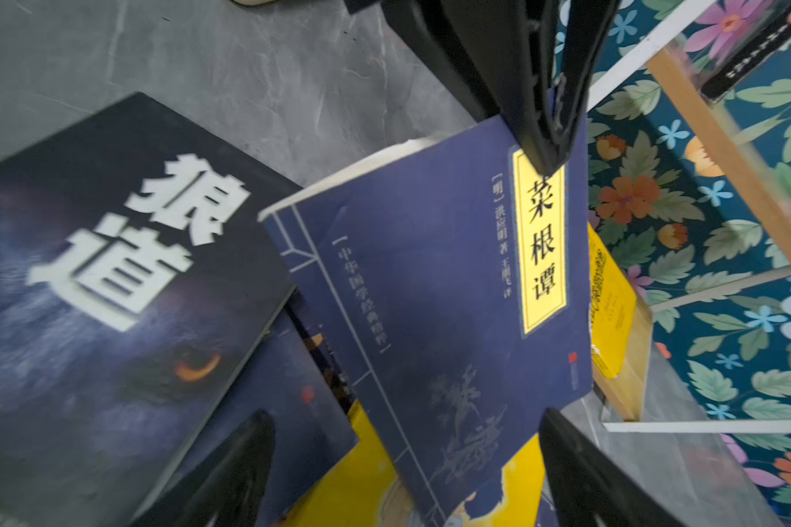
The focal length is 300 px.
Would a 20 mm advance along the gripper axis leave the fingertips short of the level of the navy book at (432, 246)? yep
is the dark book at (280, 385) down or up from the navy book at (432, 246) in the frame down
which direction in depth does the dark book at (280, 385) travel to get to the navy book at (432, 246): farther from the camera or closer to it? closer
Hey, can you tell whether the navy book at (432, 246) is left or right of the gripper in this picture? right
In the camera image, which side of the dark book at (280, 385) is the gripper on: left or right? right
